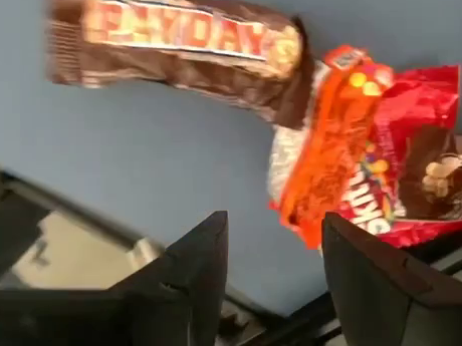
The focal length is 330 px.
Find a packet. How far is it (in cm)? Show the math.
Pixel: (221, 48)
Edge pixels: (50, 23), (311, 72)
Apparent size = sqrt((311 - 50)^2 + (72 - 23)^2) = 266 px
Physical size ≈ 9.1 cm
Depth = focal length * physical size / apparent size = 330 * 9.1 / 266 = 11.3 cm
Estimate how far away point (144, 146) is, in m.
0.161
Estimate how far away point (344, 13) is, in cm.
11.8
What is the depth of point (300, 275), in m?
0.197
